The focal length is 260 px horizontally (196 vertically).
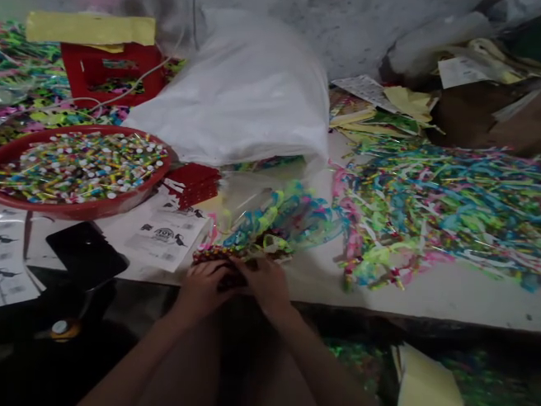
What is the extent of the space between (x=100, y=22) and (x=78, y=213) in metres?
0.670

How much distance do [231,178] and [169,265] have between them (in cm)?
32.5

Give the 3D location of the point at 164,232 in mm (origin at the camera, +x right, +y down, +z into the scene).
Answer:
(-216, 80, 513)

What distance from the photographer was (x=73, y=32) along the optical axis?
0.514m

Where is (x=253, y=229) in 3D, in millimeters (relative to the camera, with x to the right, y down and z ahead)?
(-29, 53, 421)

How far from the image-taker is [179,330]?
0.376 metres

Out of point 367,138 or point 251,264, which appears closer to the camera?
point 251,264

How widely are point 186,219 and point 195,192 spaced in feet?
0.254

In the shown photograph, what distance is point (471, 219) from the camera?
750 mm

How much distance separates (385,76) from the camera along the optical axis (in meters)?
1.195

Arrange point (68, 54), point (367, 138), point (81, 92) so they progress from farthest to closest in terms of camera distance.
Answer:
point (367, 138) → point (81, 92) → point (68, 54)

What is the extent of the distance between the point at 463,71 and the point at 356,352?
1134mm

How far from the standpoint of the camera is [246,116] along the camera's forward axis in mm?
648

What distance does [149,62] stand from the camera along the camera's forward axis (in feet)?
2.200

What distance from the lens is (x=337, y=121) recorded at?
103.9cm

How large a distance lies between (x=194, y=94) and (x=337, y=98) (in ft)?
2.336

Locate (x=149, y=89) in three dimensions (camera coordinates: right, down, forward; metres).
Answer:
(-0.383, -0.474, 0.725)

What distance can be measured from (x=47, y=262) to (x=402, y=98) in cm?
135.3

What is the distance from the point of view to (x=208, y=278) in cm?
43.4

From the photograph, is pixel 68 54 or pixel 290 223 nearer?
pixel 290 223

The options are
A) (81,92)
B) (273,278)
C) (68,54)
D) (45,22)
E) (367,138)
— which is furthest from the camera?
(367,138)

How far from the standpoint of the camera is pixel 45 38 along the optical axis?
1.622ft

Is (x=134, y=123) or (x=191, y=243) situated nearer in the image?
(x=191, y=243)
